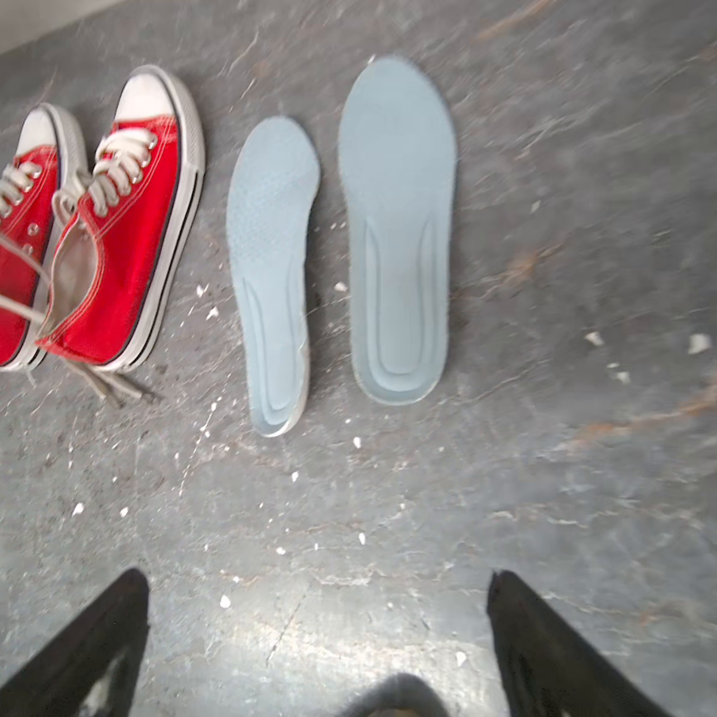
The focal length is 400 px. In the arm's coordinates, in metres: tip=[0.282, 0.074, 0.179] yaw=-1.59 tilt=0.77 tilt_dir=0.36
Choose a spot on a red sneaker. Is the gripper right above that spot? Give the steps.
Red sneaker: pixel (132, 213)
Going straight down, the gripper lands at: (420, 512)
Gap right in the image: about -0.207 m
Gap up in the image: about 0.206 m
Image right, in the arm's axes = (cos(yaw), sin(yaw)) = (cos(-1.59), sin(-1.59)) = (-0.019, -1.000)
Image up, in the arm's axes = (-sin(yaw), cos(yaw)) = (1.000, -0.019)
Move = gap right * image right + gap up * image up = -0.207 * (-0.019, -1.000) + 0.206 * (1.000, -0.019) = (0.210, 0.203) m
Target = tip + move = (0.282, 0.074) + (0.210, 0.203) = (0.492, 0.277) m
Distance to move = sqrt(0.210^2 + 0.203^2) = 0.292 m
Lined up (within 0.02 m)? 0.292 >= 0.02, so no
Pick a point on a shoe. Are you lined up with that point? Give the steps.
Shoe: pixel (5, 232)
Going straight down, the gripper lands at: (420, 512)
Gap right in the image: about -0.367 m
Gap up in the image: about 0.222 m
Image right, in the arm's axes = (cos(yaw), sin(yaw)) = (cos(-1.59), sin(-1.59)) = (-0.019, -1.000)
Image up, in the arm's axes = (-sin(yaw), cos(yaw)) = (1.000, -0.019)
Move = gap right * image right + gap up * image up = -0.367 * (-0.019, -1.000) + 0.222 * (1.000, -0.019) = (0.229, 0.363) m
Target = tip + move = (0.282, 0.074) + (0.229, 0.363) = (0.511, 0.437) m
Distance to move = sqrt(0.229^2 + 0.363^2) = 0.429 m
Lined up (within 0.02 m)? 0.429 >= 0.02, so no
